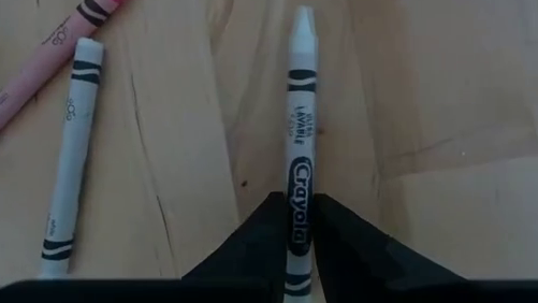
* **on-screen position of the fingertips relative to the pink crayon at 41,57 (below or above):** below
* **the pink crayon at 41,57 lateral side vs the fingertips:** left
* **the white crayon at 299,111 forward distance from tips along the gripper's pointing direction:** 0.009 meters
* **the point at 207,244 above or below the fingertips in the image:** below
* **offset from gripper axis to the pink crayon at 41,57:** 0.090 meters left / 0.042 meters up
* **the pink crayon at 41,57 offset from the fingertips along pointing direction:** 0.027 meters
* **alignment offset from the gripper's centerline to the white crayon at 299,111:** 0.002 meters left / 0.028 meters up
